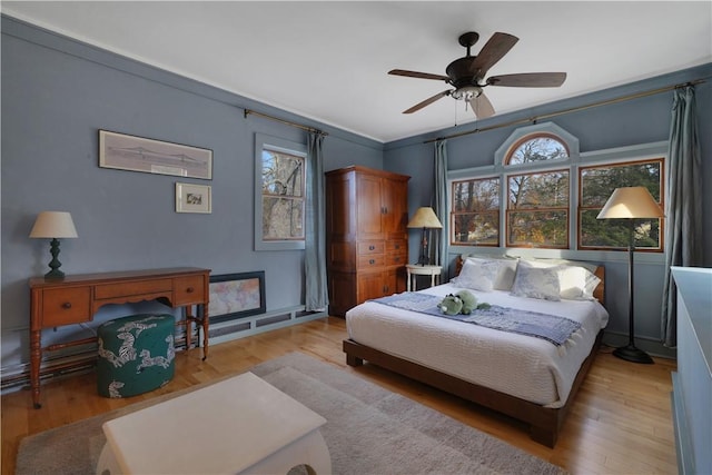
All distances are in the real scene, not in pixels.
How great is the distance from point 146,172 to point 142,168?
0.16 feet

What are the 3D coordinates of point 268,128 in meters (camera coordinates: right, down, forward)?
(-1.10, -1.38, 3.94)

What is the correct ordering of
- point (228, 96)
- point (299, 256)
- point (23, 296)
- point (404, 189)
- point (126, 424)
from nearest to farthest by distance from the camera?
point (126, 424)
point (23, 296)
point (228, 96)
point (299, 256)
point (404, 189)

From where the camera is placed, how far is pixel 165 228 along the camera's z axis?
3.11 metres

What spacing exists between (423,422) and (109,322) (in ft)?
8.18

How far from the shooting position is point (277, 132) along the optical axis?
402 cm

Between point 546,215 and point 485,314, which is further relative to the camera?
point 546,215

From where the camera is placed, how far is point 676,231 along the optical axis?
295cm

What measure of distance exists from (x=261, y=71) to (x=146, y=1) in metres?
1.08

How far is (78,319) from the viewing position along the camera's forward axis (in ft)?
7.52

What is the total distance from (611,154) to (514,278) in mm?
1693

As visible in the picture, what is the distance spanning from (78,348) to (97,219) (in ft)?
3.63

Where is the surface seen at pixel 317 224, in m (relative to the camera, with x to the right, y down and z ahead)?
(-0.54, -0.19, 4.34)

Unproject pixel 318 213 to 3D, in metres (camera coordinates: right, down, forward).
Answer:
(-0.52, -0.34, 4.34)

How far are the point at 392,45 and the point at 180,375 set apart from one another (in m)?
3.37

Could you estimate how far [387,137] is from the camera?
530 centimetres

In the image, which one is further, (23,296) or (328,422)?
(23,296)

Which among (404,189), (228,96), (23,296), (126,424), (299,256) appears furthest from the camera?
(404,189)

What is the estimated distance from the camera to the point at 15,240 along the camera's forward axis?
7.82 ft

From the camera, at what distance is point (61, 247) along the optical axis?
257cm

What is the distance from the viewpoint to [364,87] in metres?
3.45

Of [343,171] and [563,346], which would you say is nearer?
[563,346]

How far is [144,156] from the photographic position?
2.97 meters
